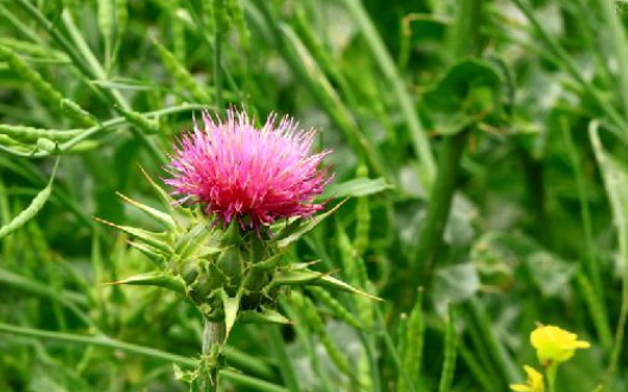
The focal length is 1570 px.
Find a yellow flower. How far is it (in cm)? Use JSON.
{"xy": [554, 345], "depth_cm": 42.6}
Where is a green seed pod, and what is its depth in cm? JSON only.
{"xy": [362, 217], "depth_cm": 48.7}
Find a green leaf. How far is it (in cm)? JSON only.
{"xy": [463, 95], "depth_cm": 57.2}
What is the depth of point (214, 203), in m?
0.414
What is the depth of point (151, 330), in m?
0.544
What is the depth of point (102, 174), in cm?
64.6
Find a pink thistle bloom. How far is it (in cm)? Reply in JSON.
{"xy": [248, 170], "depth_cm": 41.1}
